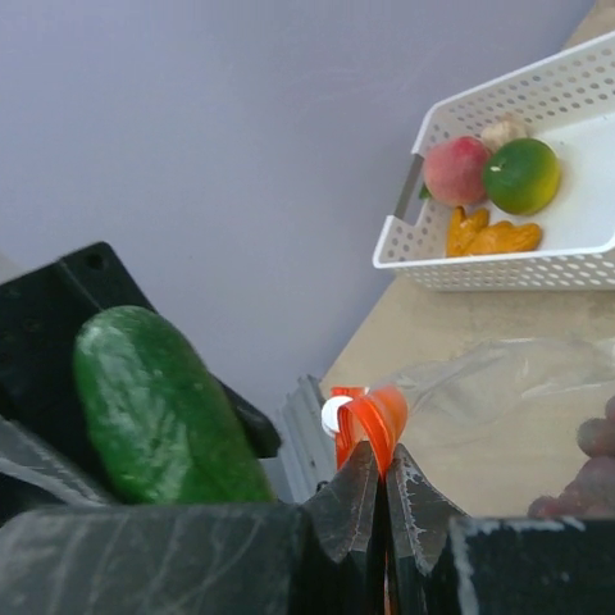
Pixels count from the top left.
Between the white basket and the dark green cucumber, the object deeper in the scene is the white basket.
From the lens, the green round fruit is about 0.53 m away.
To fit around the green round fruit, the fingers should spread 0.07 m.
